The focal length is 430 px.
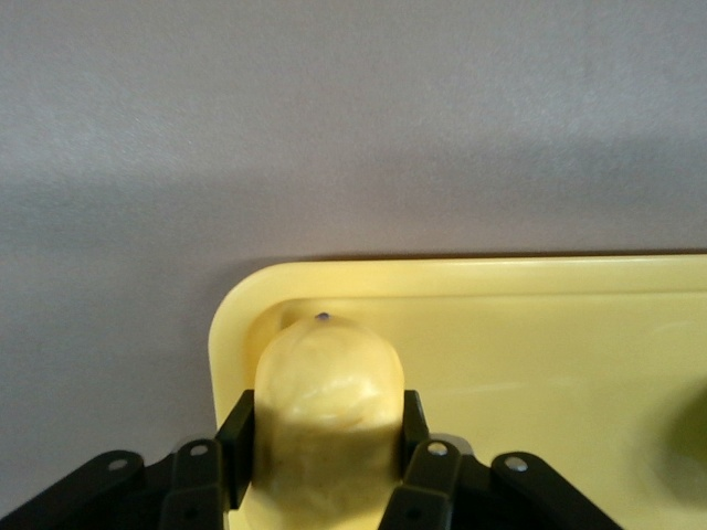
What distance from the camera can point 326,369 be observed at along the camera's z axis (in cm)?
12.6

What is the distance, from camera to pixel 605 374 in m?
0.19

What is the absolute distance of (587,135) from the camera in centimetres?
16.9

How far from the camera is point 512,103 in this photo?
0.539 ft

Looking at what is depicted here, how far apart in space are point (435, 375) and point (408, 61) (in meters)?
0.13

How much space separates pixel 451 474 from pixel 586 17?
0.17 metres

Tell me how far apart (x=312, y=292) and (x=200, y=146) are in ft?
0.23

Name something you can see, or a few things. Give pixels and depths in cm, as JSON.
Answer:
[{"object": "yellow potato", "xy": [326, 387], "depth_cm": 12.3}, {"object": "tray", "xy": [530, 332], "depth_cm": 18.0}]

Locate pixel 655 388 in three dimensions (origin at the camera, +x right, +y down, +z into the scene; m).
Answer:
(0.133, 0.053, 0.189)

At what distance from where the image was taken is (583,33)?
0.524ft

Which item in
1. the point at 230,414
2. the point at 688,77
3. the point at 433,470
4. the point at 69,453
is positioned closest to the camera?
the point at 433,470

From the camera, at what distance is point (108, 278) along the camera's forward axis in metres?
0.17

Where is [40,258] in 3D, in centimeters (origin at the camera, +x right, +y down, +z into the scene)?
(-12.6, -0.4, 16.9)

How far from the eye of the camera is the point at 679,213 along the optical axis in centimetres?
17.6

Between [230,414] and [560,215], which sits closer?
[230,414]

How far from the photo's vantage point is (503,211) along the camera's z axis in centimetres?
17.3

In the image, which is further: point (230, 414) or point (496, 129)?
point (496, 129)

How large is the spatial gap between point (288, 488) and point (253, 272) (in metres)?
0.08
